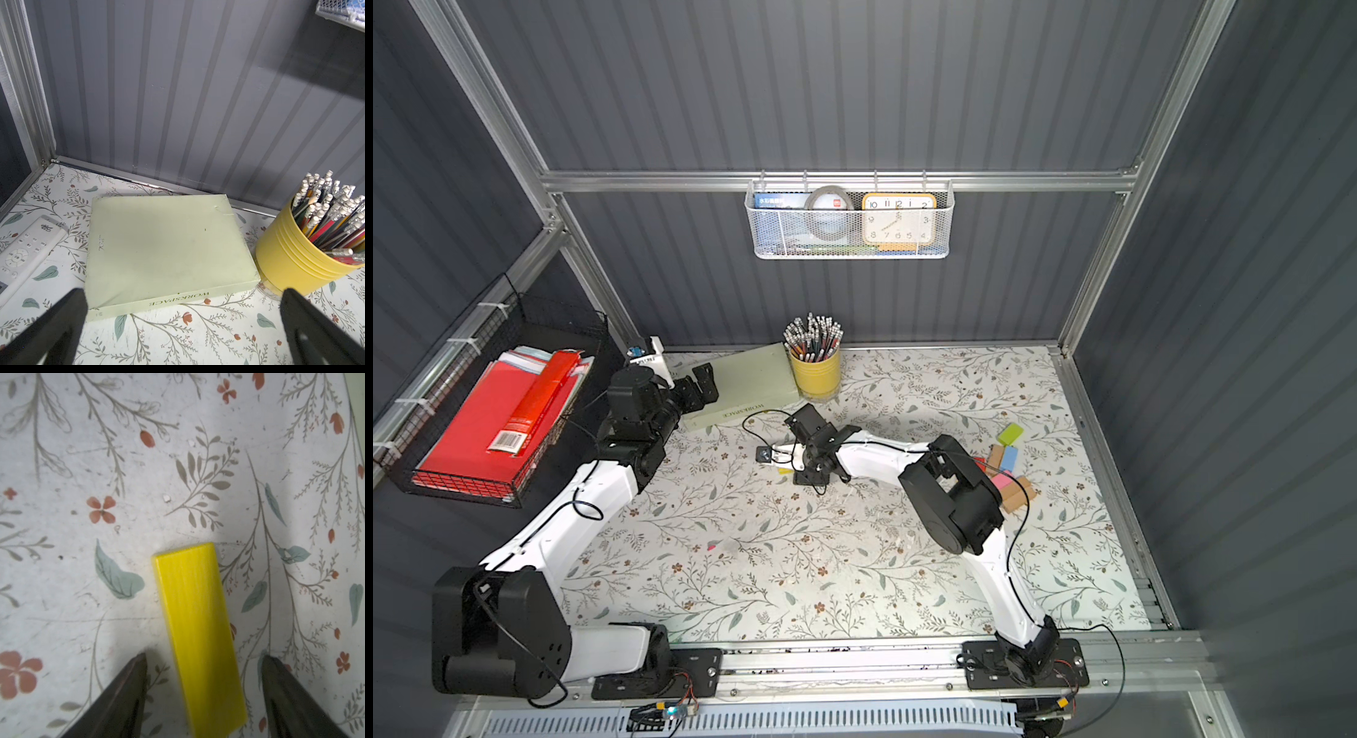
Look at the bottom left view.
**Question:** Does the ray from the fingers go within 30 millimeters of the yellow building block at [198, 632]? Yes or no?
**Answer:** Yes

